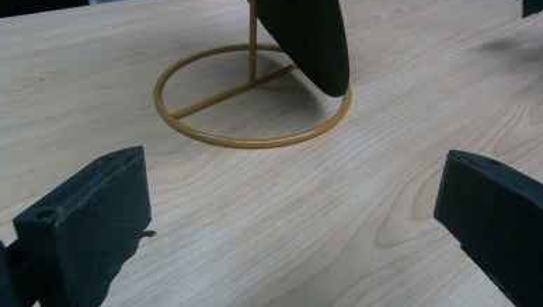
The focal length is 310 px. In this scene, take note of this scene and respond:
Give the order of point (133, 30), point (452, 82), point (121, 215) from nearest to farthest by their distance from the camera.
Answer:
point (121, 215)
point (452, 82)
point (133, 30)

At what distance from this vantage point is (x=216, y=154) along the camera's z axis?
19.1 cm

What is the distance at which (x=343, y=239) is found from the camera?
0.148 metres

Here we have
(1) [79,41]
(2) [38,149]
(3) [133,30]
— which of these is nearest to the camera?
(2) [38,149]

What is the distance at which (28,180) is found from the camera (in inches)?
6.75

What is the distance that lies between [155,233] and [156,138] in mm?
77

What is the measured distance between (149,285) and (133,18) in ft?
1.196

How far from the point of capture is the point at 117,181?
7.3 cm

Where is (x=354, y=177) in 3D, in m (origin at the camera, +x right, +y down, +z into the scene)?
(0.048, 0.014, 0.180)

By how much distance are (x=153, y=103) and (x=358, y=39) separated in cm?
23.2

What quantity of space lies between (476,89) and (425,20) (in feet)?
0.582

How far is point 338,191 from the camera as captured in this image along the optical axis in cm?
17.1

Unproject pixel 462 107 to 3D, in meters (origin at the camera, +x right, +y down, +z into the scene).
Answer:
(0.149, -0.036, 0.240)

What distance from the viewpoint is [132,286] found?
0.128 meters

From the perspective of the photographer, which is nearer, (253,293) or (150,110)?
(253,293)

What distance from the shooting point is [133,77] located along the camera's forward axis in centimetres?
26.5

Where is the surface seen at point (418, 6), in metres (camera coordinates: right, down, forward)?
(0.214, -0.214, 0.443)

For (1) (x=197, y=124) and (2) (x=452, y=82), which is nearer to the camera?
(1) (x=197, y=124)

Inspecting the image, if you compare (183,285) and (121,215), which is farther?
(183,285)

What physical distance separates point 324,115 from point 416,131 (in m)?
0.064

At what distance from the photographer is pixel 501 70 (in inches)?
11.44

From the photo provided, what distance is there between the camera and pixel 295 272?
0.135 m

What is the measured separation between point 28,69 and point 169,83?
5.49 inches
